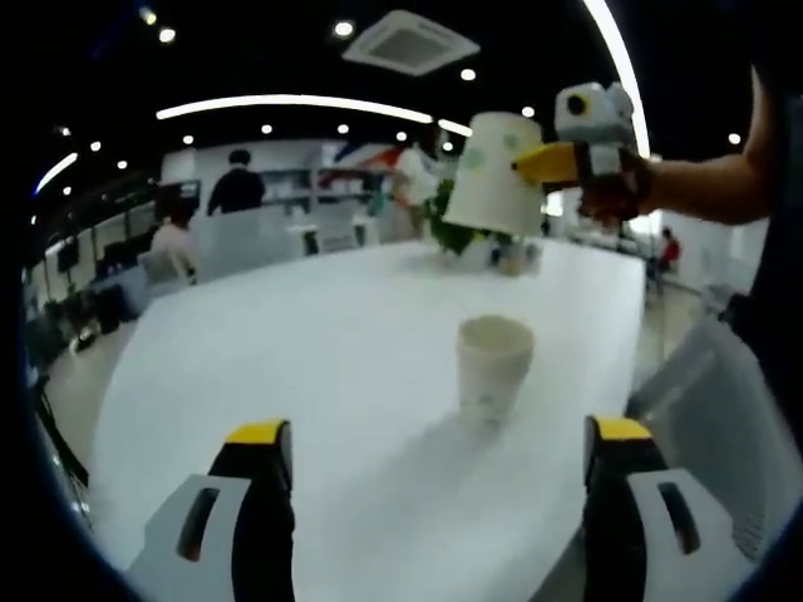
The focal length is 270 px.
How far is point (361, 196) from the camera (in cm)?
516.3
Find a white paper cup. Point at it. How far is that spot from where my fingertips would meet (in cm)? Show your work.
Where the fingertips would meet: at (423, 411), depth ~ 12.4 cm
White paper cup: at (494, 344), depth ~ 24.8 cm
Forward = object depth - fingertip depth = 24.8 - 12.4 = 12.4 cm
Right of the fingertips ~ 6.6 cm
Down from the fingertips ~ -1.7 cm
Straight-line distance = sqrt(forward**2 + right**2 + down**2) = sqrt(12.4**2 + 6.6**2 + (-1.7)**2) = 14.1 cm
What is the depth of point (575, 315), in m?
0.542
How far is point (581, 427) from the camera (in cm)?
24.9
